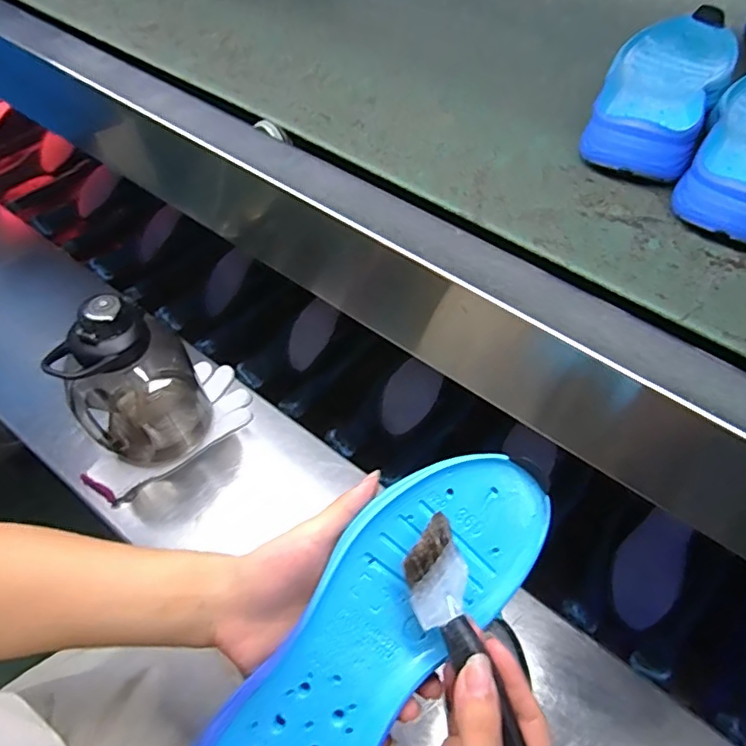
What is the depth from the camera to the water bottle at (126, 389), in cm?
64.6
